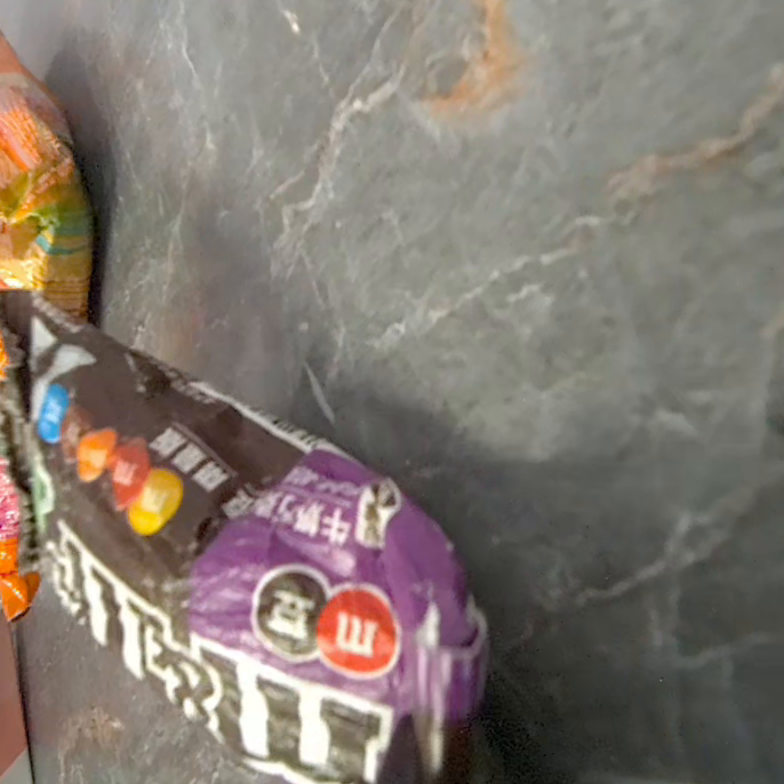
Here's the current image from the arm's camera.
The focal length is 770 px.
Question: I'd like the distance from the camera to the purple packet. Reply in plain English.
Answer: It's 10 centimetres away.

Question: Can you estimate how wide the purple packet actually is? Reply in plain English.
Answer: Best guess: 4 centimetres.

